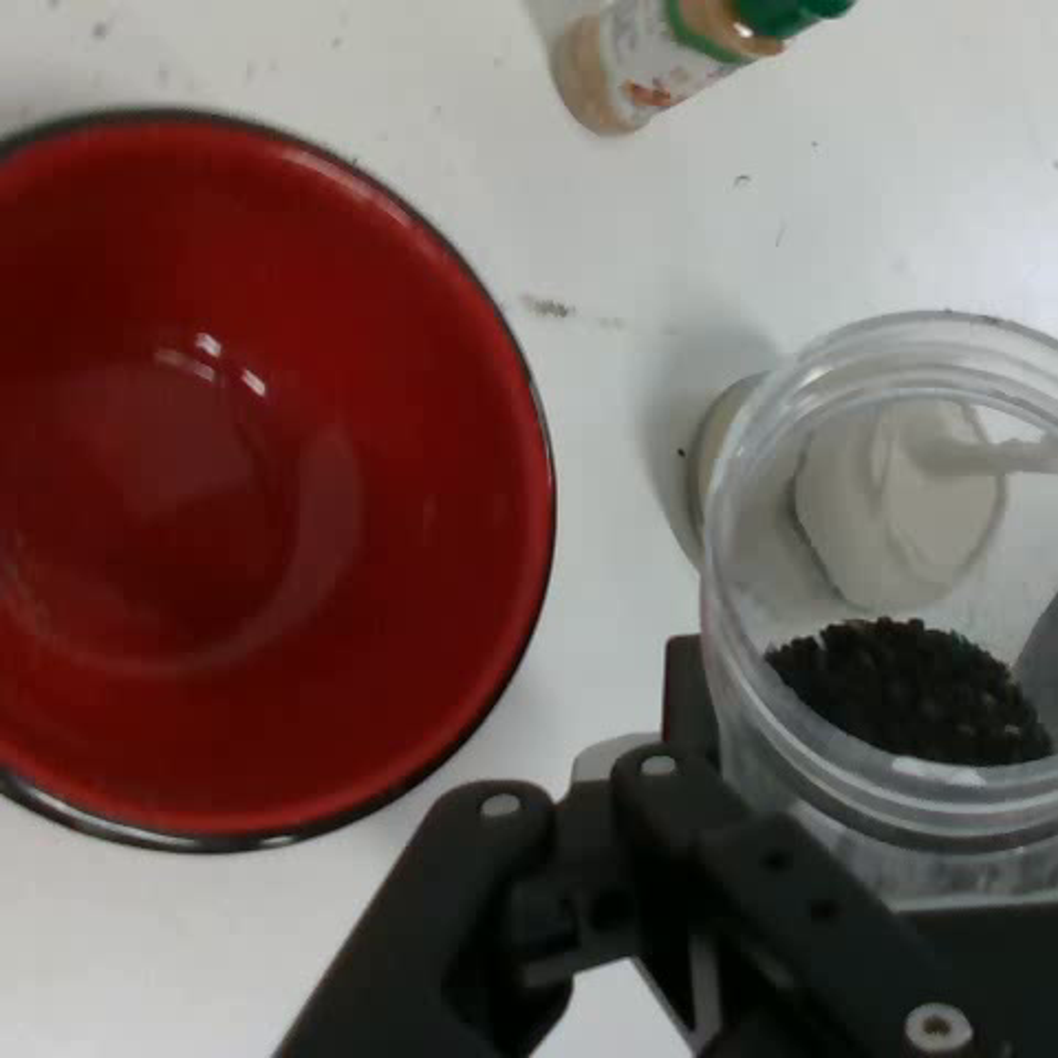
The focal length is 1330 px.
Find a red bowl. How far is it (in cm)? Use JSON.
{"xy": [276, 472], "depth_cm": 33.7}
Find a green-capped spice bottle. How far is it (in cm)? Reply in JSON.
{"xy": [629, 60], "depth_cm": 40.4}
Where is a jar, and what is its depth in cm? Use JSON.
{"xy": [1026, 505], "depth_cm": 18.5}
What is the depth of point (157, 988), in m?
0.315
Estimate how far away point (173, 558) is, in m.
0.321
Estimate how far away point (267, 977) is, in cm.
33.2
